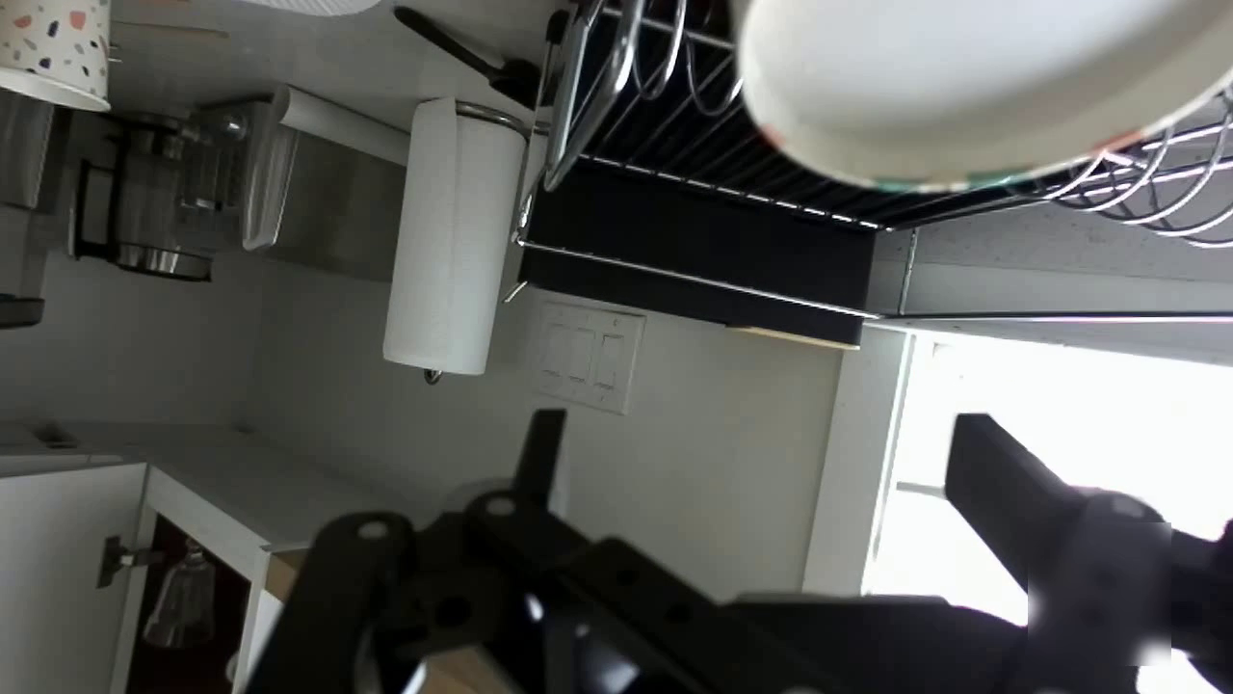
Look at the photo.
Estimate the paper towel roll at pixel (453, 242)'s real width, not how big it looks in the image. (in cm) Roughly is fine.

12 cm.

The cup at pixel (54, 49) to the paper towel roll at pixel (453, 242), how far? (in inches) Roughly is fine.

14 in.

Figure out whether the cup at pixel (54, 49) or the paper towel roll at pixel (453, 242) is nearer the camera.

The cup.

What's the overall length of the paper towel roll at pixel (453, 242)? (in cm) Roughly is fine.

29 cm.

